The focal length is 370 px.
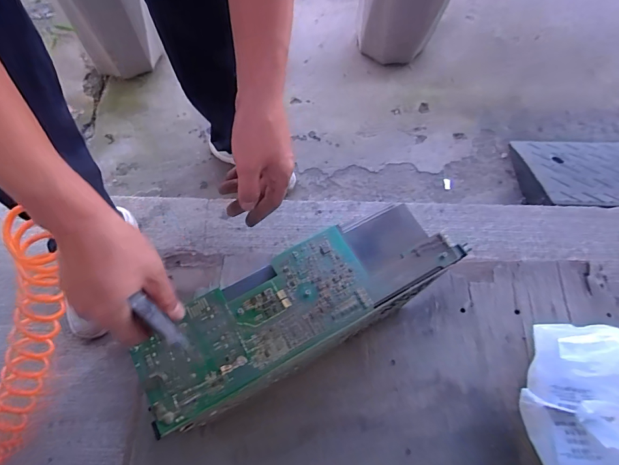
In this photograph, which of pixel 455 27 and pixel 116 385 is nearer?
pixel 116 385

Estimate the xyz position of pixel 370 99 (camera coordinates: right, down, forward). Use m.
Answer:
(0.192, -0.425, 1.216)

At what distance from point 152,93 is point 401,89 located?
777 mm

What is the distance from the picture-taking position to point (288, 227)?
851mm

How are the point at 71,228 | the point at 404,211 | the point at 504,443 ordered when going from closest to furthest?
the point at 71,228
the point at 404,211
the point at 504,443

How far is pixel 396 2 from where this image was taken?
102.2 cm

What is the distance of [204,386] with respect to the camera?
0.392 meters

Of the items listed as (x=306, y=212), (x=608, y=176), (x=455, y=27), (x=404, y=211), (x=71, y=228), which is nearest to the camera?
(x=71, y=228)

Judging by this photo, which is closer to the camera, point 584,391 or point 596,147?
point 584,391

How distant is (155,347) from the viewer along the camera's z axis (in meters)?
0.402

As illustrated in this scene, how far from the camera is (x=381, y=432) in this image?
0.589m

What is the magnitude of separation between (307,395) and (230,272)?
0.802ft

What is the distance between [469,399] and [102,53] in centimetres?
123.3

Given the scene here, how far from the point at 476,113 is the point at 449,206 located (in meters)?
0.458

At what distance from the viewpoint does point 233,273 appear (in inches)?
26.28

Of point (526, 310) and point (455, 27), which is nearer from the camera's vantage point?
point (526, 310)

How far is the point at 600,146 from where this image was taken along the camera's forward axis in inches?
45.43

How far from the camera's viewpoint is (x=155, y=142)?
1.039 m

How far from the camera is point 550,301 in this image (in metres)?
0.711

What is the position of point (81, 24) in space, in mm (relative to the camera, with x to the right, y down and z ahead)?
(-614, -557, 952)

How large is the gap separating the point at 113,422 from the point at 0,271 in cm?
41.8

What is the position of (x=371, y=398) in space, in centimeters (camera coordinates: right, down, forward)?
(9.7, 26.6, 61.0)

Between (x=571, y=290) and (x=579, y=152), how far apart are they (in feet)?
1.928
